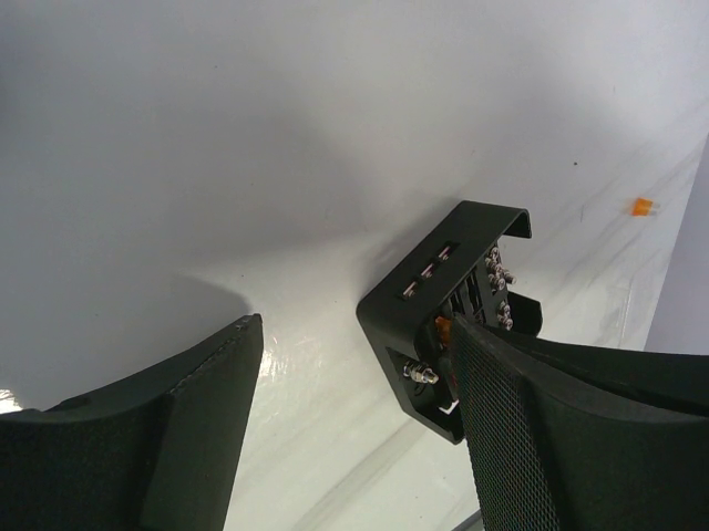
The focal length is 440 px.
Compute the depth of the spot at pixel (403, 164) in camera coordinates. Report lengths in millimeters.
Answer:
183
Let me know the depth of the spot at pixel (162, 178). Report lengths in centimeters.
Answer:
12.1
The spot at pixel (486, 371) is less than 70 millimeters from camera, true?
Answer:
no
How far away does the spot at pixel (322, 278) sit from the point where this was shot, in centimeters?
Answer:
16.9
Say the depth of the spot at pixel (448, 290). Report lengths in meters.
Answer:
0.170
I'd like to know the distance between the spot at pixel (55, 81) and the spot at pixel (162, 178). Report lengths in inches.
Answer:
1.3
